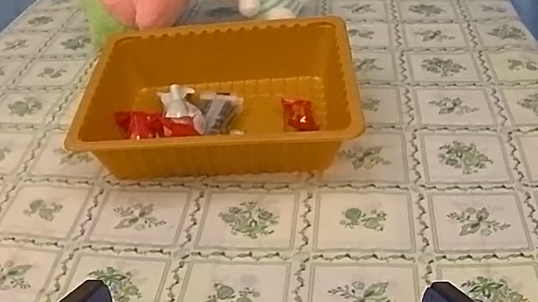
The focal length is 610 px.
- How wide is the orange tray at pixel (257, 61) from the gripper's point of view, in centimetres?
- 27.0 centimetres
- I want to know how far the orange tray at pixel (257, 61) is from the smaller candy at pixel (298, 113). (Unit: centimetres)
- 10.0 centimetres
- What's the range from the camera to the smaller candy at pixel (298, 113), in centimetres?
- 62.4 centimetres
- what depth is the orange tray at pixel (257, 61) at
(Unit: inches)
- 27.1 inches
